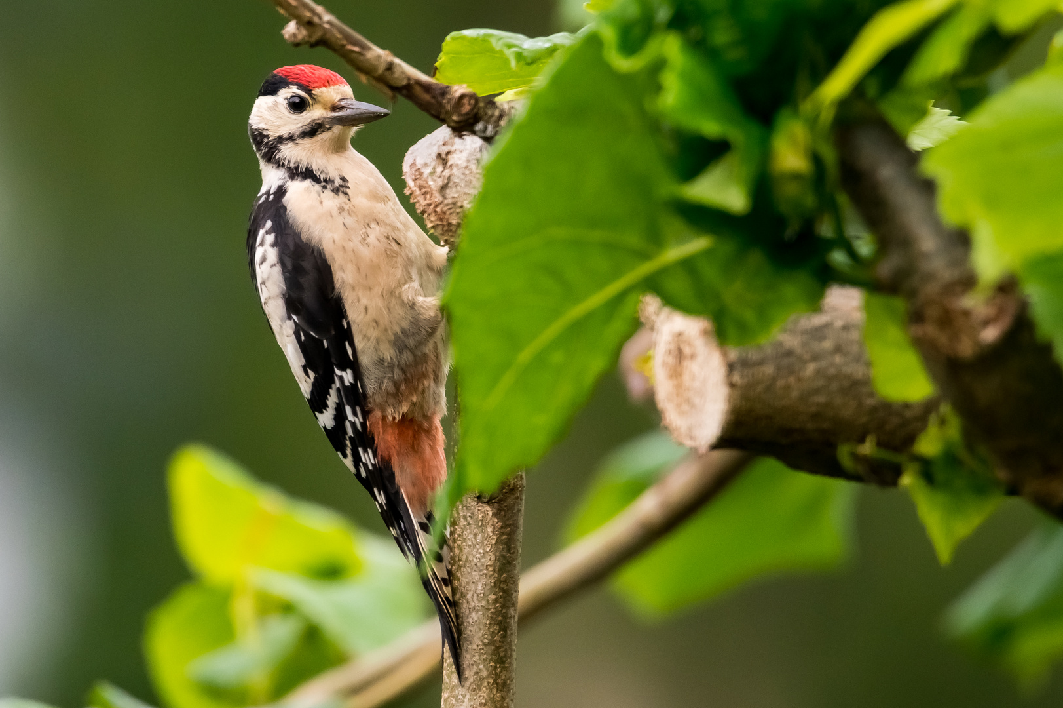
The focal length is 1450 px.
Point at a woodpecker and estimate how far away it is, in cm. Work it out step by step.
Position in the image: (354, 303)
Edge pixels: (286, 69), (456, 665)
Size in pixels = √((456 − 286)² + (665 − 69)²) = 620 px
True size ≈ 21.5 cm
Distance from the camera = focal length × true size ÷ size in pixels = 1450 × 21.5 ÷ 620 = 50.3 cm
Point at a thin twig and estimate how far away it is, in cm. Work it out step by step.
Position in the image: (536, 581)
Edge pixels: (290, 706), (750, 460)
Size in pixels = √((750 − 290)² + (706 − 460)²) = 522 px
True size ≈ 16.9 cm
Distance from the camera = focal length × true size ÷ size in pixels = 1450 × 16.9 ÷ 522 = 46.9 cm
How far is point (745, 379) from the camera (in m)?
0.364
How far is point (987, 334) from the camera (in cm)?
24.4
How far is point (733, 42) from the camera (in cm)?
25.0
